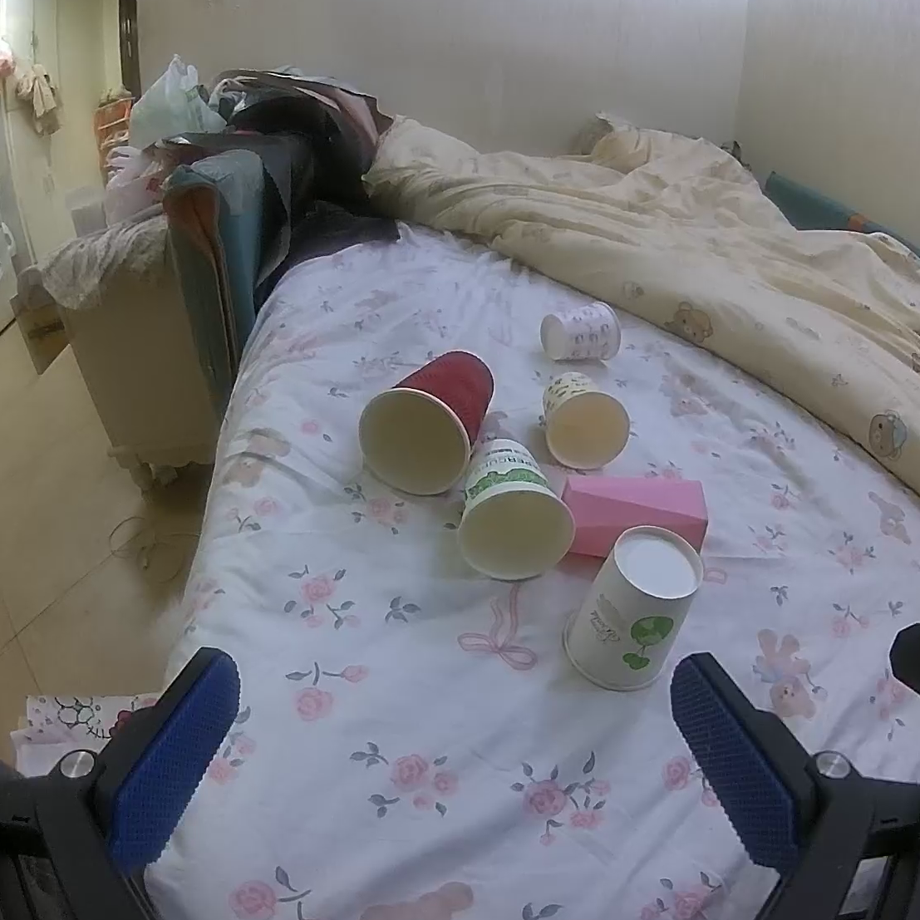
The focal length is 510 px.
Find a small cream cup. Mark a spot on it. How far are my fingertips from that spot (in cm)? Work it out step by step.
Where the fingertips would meet: pixel (453, 642), depth ~ 13.1 cm
Small cream cup: pixel (582, 419), depth ~ 40.0 cm
Ahead = object depth - fingertip depth = 40.0 - 13.1 = 26.9 cm
Right of the fingertips ~ 10.4 cm
Down from the fingertips ~ -10.7 cm
Straight-line distance = sqrt(ahead**2 + right**2 + down**2) = sqrt(26.9**2 + 10.4**2 + (-10.7)**2) = 30.8 cm
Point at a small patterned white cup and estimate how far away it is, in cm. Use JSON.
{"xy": [579, 332], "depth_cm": 52.4}
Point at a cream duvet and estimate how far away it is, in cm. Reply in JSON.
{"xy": [784, 257], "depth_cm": 76.6}
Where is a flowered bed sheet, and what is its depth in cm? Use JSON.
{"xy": [418, 723], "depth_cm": 25.8}
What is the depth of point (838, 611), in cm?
32.3
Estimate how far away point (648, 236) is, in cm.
74.2
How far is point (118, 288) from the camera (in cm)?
62.9
